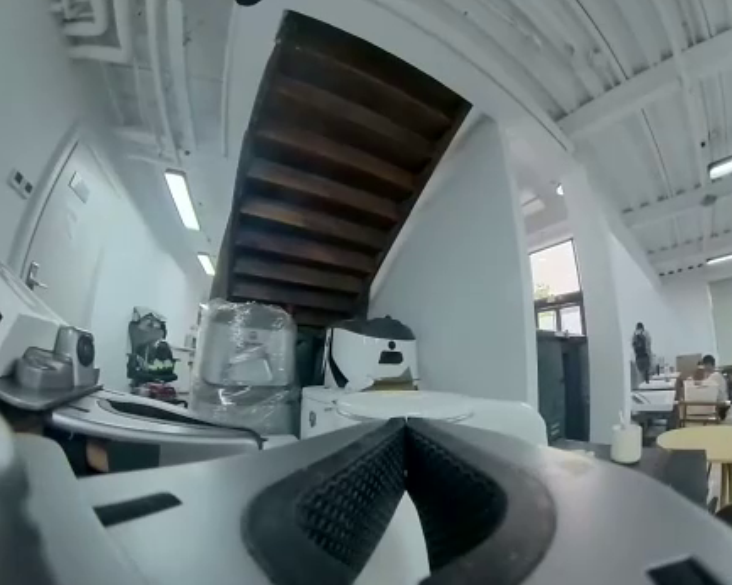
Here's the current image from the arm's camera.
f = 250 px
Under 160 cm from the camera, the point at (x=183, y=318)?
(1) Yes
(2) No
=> (2)
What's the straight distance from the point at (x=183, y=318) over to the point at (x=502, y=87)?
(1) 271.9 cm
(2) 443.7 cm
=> (2)
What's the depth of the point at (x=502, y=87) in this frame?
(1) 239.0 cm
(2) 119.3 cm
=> (2)
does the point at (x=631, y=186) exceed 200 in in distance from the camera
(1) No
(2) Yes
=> (1)
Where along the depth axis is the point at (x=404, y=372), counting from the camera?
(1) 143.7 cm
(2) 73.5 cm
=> (1)
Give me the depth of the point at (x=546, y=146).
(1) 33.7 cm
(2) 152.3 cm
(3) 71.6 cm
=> (2)
